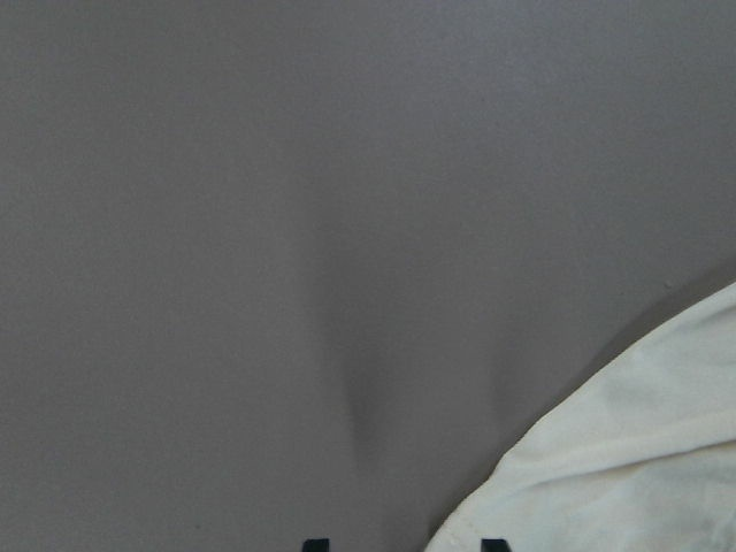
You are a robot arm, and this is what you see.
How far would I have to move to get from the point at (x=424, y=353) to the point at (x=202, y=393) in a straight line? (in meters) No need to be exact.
About 0.08 m.

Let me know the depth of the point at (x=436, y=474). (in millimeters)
Looks like 194 mm.

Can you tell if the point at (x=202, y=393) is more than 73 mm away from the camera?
Yes

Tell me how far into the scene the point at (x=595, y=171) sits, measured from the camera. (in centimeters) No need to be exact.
21 cm, roughly.

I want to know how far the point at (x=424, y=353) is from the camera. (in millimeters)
Estimated at 195 mm.

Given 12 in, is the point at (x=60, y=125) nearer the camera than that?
Yes

